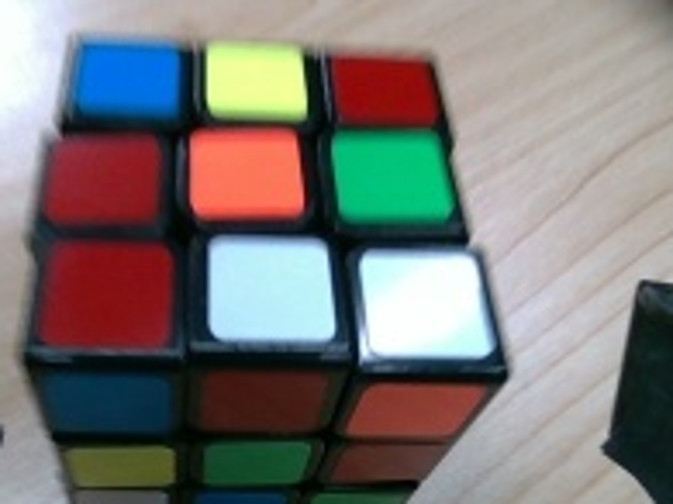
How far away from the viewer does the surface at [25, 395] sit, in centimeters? 14 centimeters.
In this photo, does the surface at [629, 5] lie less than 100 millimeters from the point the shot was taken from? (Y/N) N
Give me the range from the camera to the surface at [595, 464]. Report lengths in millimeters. 145 millimeters from the camera.
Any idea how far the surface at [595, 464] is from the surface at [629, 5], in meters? Straight line: 0.15 meters.
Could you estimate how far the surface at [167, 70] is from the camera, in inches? 4 inches.
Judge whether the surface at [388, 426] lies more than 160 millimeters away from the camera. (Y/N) N
